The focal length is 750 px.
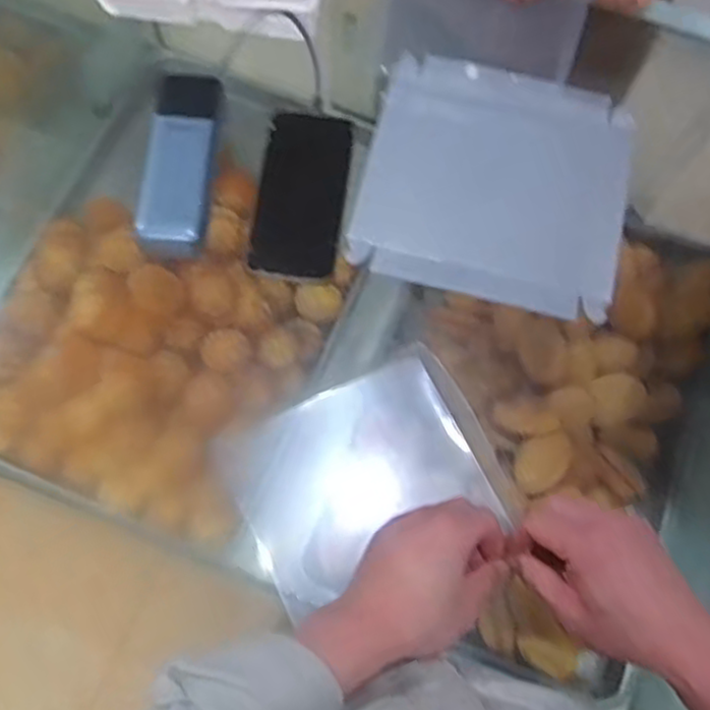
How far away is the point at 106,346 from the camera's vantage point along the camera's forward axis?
795mm

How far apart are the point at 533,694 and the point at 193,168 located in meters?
0.457

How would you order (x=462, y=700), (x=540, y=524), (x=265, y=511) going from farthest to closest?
(x=265, y=511), (x=540, y=524), (x=462, y=700)

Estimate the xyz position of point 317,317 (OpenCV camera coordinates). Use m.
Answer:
(-0.046, -0.046, 0.937)

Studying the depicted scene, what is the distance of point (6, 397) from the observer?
0.814 m

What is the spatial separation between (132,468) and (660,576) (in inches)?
21.59

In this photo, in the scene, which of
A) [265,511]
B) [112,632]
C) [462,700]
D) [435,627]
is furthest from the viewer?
[112,632]

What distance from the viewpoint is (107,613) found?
145.5cm

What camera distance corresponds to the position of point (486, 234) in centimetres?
66.3

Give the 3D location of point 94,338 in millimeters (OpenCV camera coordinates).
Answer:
(-275, -18, 789)

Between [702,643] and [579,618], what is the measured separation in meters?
0.073

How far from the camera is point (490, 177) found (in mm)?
670

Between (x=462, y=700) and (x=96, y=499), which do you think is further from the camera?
(x=96, y=499)

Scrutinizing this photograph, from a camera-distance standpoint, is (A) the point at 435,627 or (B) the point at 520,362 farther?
(B) the point at 520,362

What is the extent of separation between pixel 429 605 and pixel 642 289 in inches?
22.61

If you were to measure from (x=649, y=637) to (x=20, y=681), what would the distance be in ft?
4.438

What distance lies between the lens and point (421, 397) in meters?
0.885

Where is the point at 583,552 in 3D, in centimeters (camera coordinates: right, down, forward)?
(14.5, 12.5, 47.4)

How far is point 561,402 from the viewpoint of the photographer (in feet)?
2.764

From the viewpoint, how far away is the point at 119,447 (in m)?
0.799

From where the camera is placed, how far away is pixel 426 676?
1.505ft

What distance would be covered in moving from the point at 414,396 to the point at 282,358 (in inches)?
6.37

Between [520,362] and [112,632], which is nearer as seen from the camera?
[520,362]
